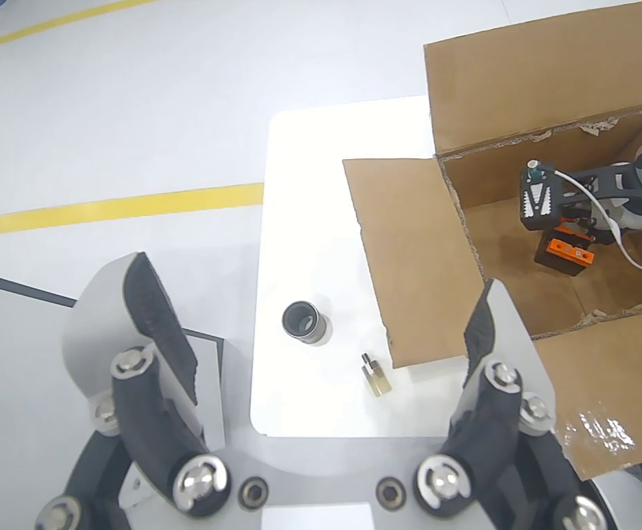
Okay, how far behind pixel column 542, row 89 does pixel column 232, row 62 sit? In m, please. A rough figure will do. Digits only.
1.3
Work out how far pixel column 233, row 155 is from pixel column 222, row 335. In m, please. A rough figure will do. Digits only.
0.8
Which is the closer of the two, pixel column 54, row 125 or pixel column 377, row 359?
pixel column 377, row 359
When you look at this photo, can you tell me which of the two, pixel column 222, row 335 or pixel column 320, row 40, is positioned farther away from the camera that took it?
pixel column 320, row 40
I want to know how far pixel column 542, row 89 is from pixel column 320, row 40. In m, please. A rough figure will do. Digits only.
1.6
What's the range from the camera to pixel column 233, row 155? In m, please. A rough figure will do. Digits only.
1.4
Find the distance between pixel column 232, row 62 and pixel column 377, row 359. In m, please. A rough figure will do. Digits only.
1.7
